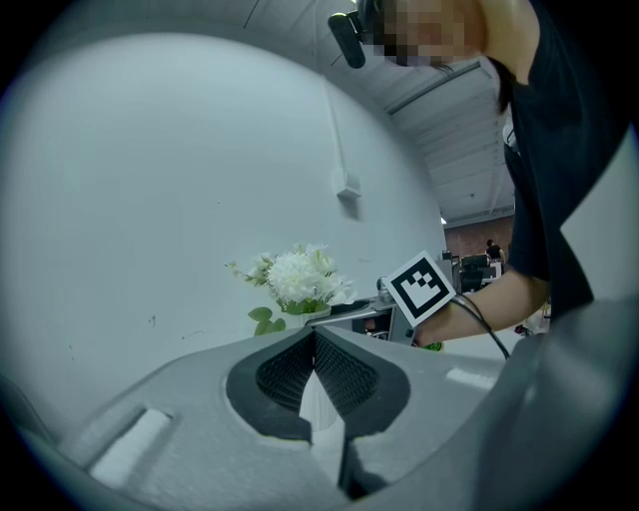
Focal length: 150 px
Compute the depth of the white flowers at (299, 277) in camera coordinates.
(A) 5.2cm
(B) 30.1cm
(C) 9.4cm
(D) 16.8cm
(D) 16.8cm
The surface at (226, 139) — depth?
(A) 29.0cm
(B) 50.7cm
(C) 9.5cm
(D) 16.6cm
(A) 29.0cm
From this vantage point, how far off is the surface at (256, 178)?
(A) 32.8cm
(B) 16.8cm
(A) 32.8cm
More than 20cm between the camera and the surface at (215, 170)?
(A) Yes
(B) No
(A) Yes
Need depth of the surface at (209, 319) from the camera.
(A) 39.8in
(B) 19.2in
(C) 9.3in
(C) 9.3in
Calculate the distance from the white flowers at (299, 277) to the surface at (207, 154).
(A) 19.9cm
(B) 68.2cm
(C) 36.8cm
(C) 36.8cm
